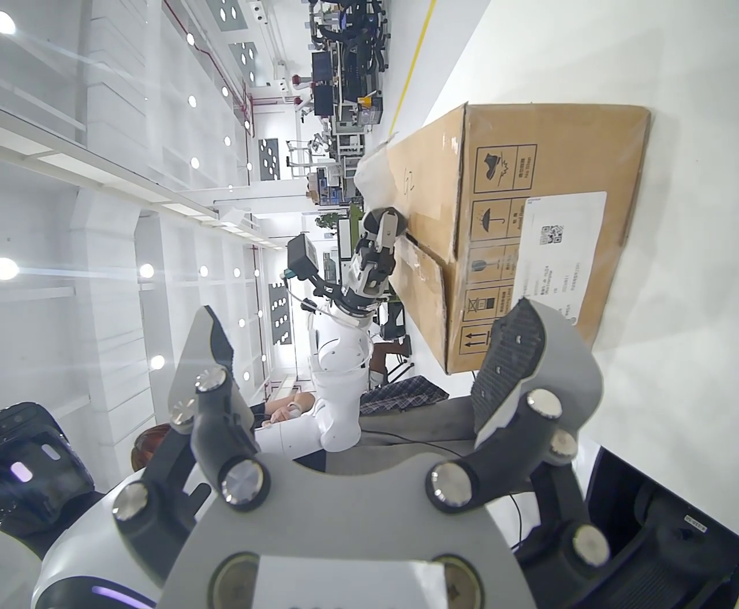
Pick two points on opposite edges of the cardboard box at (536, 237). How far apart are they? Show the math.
Real size ≈ 23.4 cm
Endpoints: (401, 239), (625, 237)
Size in pixels = √((625 − 401)² + (239 − 237)²) = 224 px
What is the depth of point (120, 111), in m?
3.83
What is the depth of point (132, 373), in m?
4.25
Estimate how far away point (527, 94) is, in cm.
32.0
